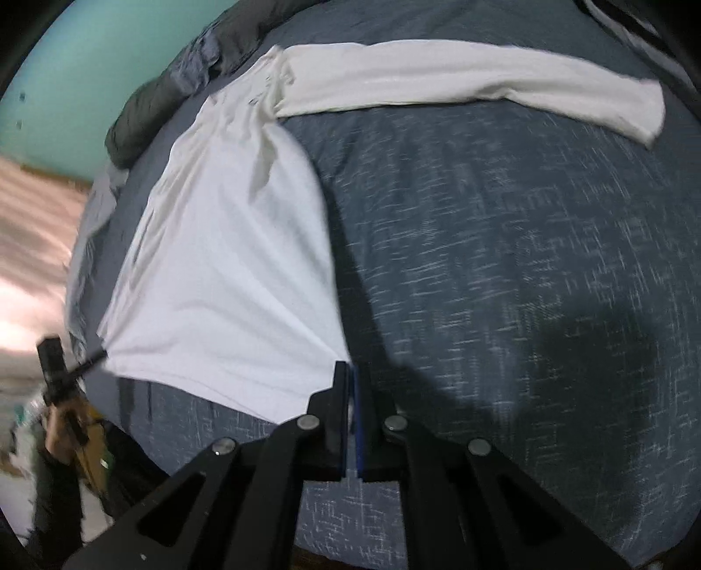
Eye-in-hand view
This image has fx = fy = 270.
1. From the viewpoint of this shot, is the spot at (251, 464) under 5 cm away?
Nope.
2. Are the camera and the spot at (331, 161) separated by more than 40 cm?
Nope.
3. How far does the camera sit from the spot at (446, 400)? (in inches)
4.5
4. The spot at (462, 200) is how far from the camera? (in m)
0.138
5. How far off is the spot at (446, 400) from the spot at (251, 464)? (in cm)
9.0
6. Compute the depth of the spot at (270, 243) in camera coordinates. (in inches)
7.7
